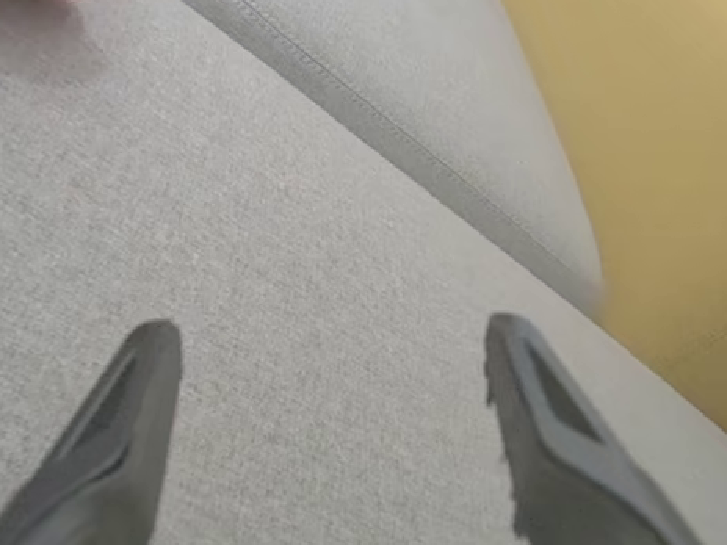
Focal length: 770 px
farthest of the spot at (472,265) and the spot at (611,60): The spot at (611,60).
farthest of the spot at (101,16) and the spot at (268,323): The spot at (101,16).
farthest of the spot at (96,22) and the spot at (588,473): The spot at (96,22).
